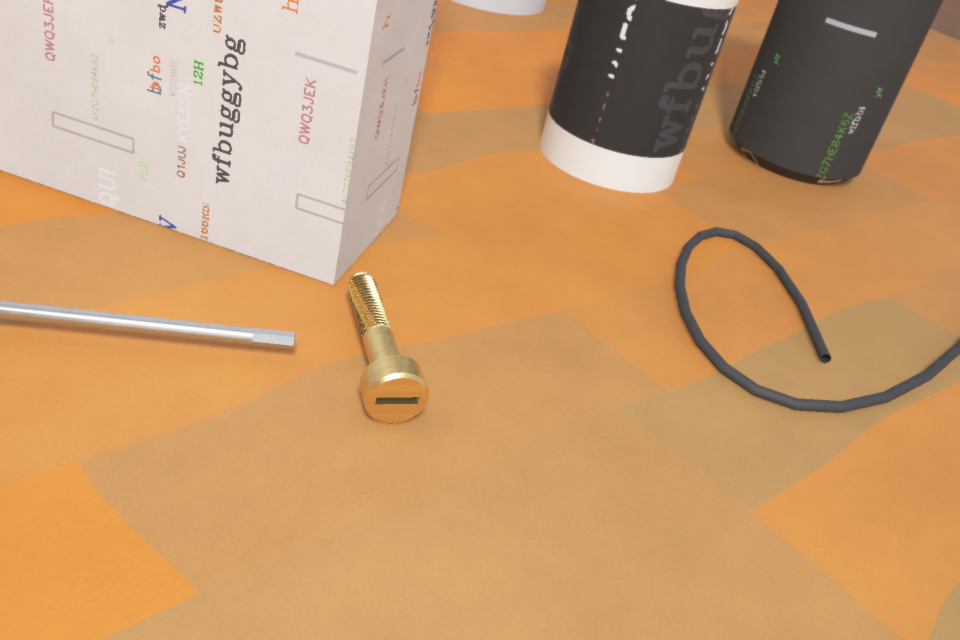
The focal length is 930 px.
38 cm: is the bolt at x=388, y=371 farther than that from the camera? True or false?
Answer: False
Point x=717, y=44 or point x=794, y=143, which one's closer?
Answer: Point x=717, y=44
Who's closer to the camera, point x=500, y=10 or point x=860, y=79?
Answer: Point x=860, y=79
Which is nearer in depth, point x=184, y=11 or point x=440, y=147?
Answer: Point x=184, y=11
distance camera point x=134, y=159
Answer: 26 cm
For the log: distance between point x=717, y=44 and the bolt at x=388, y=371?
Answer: 20 cm
